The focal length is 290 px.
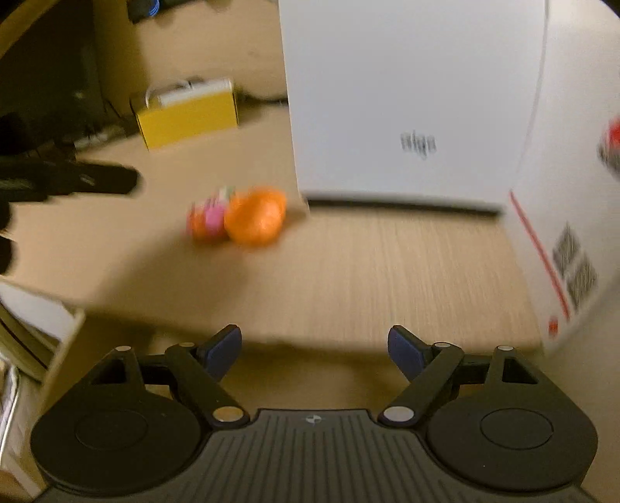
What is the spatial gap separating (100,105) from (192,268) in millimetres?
638

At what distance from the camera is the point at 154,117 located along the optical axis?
422 mm

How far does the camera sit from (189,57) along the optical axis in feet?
1.536

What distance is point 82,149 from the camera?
0.560 meters

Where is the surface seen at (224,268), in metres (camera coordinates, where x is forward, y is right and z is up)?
(0.230, -0.071, -0.010)

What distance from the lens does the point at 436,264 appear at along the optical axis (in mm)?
221

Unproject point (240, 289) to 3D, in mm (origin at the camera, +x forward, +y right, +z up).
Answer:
(214, -54, -25)

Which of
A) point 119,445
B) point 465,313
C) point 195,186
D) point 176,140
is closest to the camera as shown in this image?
point 119,445

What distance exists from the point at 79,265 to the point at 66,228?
0.120 m

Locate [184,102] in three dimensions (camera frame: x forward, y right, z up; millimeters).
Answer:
(419, -221, 270)

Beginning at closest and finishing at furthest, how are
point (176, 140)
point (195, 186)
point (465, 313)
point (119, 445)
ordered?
point (119, 445) → point (465, 313) → point (195, 186) → point (176, 140)

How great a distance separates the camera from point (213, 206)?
0.254m

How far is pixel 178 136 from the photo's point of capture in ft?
1.514

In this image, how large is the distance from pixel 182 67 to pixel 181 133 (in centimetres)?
18.6

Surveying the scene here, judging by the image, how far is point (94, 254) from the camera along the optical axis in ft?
0.822

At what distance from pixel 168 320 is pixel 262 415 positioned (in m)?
0.171

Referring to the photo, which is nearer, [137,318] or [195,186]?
[137,318]

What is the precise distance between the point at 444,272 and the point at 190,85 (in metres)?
0.609

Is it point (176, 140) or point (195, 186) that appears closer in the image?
point (195, 186)

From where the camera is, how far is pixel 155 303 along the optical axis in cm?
20.7

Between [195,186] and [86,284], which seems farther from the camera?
[195,186]

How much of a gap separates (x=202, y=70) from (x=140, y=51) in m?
0.166

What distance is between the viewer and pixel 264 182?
1.061ft
